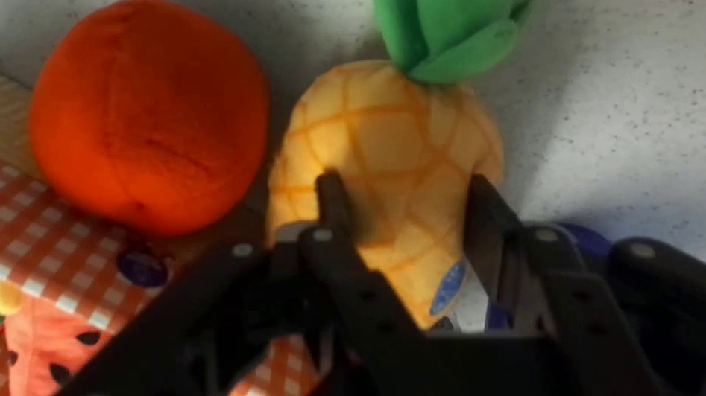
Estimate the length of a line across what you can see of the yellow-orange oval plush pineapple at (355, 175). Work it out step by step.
True size: about 6.1 cm
Opposite edges: (279, 148), (464, 215)
Size in pixels = sqrt((464 - 279)^2 + (215 - 148)^2) = 197 px
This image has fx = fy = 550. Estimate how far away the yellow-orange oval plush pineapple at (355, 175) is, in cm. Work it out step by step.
Depth = focal length * true size / size in pixels = 550 * 6.1 / 197 = 17.0 cm
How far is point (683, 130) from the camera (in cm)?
20.2
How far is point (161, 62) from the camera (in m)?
0.166
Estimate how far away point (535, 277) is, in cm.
10.7
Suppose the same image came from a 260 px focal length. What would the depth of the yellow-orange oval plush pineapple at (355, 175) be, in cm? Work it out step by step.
Depth = focal length * true size / size in pixels = 260 * 6.1 / 197 = 8.1 cm
